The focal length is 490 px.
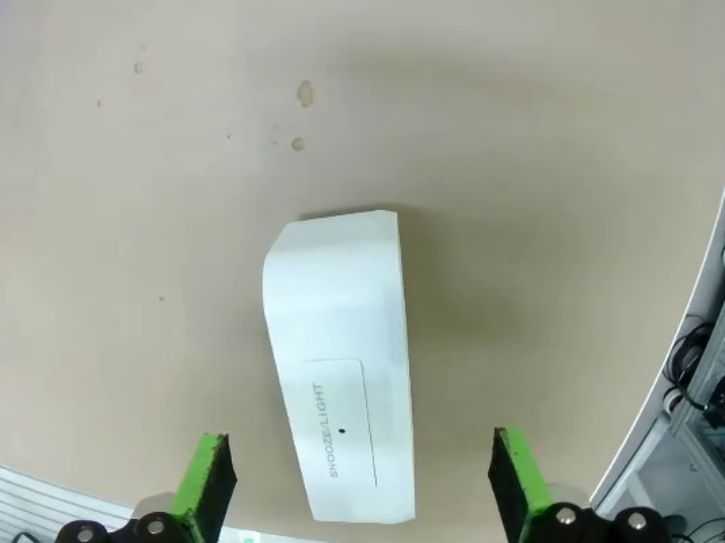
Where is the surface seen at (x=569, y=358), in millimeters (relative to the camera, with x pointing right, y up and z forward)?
(115, -47, 251)

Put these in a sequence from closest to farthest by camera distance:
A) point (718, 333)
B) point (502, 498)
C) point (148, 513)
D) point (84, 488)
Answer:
point (148, 513)
point (502, 498)
point (84, 488)
point (718, 333)

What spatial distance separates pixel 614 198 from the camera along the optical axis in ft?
0.708

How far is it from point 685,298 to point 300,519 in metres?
0.281

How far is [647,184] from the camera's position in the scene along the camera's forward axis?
0.698 feet

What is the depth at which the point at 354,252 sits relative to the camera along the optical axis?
164mm

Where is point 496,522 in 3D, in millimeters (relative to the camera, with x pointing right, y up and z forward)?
(96, -174, 303)

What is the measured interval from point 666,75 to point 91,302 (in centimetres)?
31.9

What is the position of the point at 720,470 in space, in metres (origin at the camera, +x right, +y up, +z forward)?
(1.023, -0.543, 1.036)

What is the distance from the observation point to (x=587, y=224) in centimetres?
22.1

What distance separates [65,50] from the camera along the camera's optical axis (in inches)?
7.36

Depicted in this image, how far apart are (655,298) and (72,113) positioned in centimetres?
31.7

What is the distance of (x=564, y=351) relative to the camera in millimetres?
249

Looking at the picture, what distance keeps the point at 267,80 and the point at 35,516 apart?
69.0 cm

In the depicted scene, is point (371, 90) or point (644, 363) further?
point (644, 363)

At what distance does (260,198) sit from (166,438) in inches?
6.56

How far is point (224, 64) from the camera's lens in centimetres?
19.4

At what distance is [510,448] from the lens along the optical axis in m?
0.119

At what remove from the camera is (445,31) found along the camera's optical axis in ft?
0.620

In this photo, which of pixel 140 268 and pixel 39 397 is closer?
pixel 140 268

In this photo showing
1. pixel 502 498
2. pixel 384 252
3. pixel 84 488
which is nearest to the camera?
pixel 502 498

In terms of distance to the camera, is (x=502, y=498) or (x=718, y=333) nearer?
(x=502, y=498)

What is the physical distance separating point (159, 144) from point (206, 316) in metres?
0.090
